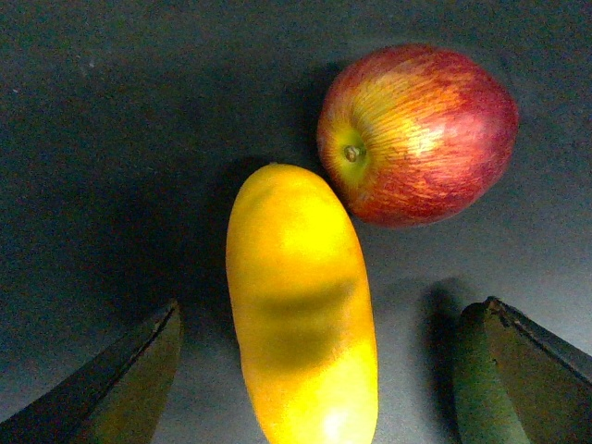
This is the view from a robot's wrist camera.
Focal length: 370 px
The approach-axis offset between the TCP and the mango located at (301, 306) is 15 millimeters.
